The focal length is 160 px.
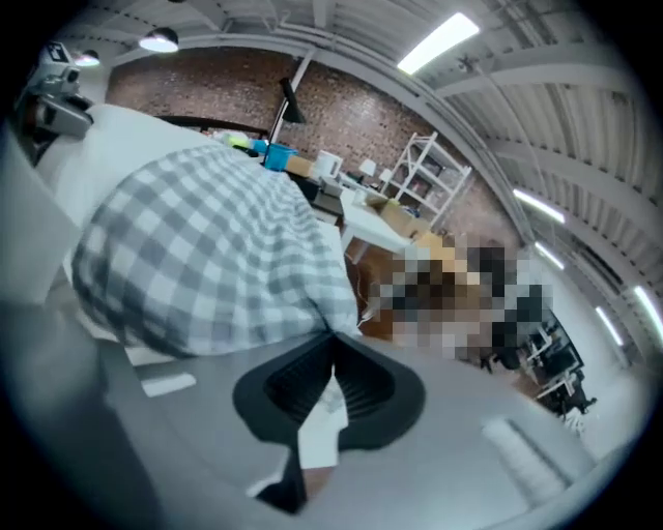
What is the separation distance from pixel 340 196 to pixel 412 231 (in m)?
0.508

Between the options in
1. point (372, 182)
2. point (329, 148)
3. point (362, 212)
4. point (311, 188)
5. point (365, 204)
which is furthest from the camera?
point (372, 182)

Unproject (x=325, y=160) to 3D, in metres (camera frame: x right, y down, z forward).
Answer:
(-0.064, -0.760, 1.110)

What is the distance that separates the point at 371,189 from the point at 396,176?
946mm

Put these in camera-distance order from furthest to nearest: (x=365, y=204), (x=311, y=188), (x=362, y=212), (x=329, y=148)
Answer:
1. (x=329, y=148)
2. (x=365, y=204)
3. (x=362, y=212)
4. (x=311, y=188)

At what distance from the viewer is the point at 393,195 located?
286.9 centimetres

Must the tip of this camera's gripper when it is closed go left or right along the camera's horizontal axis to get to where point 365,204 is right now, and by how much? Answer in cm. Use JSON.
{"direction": "right", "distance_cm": 23.6}

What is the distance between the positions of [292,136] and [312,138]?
13.20 inches

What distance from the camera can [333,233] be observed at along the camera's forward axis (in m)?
0.533

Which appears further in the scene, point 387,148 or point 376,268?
point 387,148

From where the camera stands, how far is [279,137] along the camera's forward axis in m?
2.175

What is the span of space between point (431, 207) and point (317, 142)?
7.479 feet

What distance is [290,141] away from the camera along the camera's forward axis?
2.236 m

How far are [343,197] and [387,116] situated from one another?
238.8cm

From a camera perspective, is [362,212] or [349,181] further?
[349,181]

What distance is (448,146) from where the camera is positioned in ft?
7.384

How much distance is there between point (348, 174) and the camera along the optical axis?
2323 mm

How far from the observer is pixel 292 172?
2.263 ft

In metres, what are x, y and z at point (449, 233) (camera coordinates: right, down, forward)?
(2.798, -0.593, 3.279)

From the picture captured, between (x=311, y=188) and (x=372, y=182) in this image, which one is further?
(x=372, y=182)

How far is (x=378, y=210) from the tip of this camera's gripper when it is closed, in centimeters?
117.1

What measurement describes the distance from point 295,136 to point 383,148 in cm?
153.5

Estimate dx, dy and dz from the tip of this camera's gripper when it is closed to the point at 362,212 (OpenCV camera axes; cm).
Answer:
(17.8, -32.8, 81.5)

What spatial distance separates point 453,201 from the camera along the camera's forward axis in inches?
115.05

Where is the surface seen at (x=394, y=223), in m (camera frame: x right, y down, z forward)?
(0.373, -0.216, 0.922)

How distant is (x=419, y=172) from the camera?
2.390 meters
